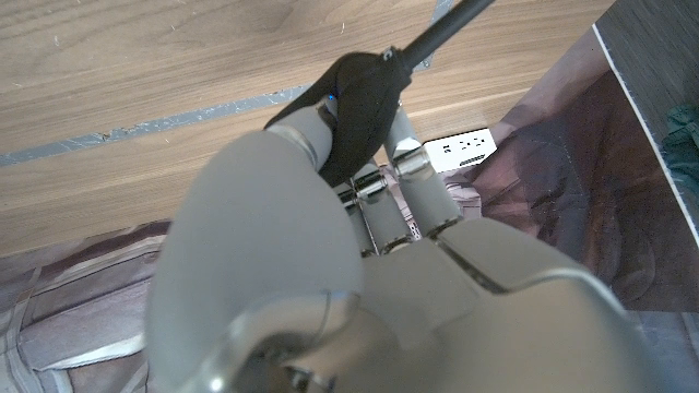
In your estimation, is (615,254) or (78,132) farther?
(615,254)

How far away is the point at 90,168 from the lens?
0.321 m

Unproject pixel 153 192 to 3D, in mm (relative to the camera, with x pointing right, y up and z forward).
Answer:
(-324, 15, 415)

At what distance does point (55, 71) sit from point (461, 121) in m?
0.513

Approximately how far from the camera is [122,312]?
46.0 centimetres

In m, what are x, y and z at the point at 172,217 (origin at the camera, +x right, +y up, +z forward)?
(-0.371, -0.031, 0.527)

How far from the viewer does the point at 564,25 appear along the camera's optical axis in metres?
0.290

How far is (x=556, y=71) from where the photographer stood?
543 mm

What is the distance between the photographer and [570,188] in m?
0.521

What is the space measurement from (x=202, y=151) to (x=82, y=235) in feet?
1.284

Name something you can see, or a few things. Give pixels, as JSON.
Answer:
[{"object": "black air blower", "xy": [355, 93]}]

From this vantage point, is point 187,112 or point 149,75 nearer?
point 149,75

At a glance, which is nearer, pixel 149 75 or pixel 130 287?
pixel 149 75

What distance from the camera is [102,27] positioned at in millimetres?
181

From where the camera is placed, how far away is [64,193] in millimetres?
358

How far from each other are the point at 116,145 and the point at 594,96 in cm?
83.1

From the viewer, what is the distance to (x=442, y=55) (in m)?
0.285

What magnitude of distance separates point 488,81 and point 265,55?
0.312m
